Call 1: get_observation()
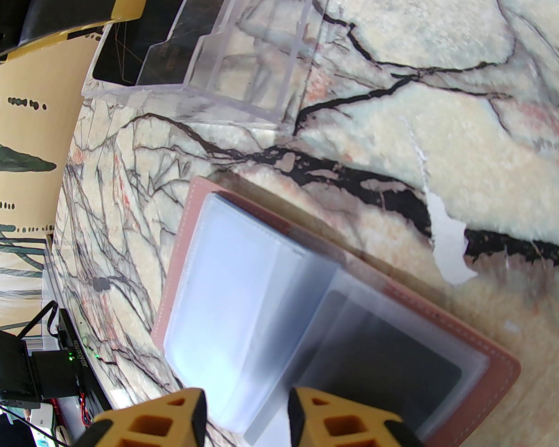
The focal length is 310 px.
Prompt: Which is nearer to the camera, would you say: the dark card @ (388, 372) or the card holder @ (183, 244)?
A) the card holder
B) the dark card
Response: B

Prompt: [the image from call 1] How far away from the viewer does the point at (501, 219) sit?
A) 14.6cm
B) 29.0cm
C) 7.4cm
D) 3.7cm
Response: C

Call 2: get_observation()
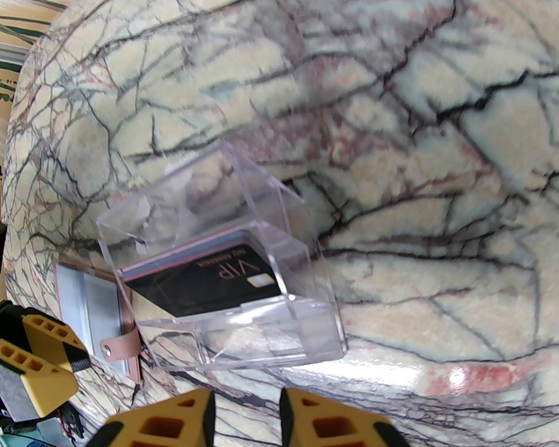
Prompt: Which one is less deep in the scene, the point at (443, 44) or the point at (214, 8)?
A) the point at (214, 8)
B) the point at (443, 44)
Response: B

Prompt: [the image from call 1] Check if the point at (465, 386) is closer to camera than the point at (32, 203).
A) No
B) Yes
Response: B

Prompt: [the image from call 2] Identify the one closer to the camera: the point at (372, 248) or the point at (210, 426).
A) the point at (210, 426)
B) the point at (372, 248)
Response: A

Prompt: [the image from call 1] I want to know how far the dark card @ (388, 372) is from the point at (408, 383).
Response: 0.8cm.

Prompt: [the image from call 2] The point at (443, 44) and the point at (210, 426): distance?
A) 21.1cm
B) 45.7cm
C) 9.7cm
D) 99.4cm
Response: A

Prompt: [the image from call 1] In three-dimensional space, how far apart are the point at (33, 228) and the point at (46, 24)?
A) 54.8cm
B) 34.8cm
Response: A

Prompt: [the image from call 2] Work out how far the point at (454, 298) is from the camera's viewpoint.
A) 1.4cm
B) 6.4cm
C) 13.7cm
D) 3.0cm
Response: C

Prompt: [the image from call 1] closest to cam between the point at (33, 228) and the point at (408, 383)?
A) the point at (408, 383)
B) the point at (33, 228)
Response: A

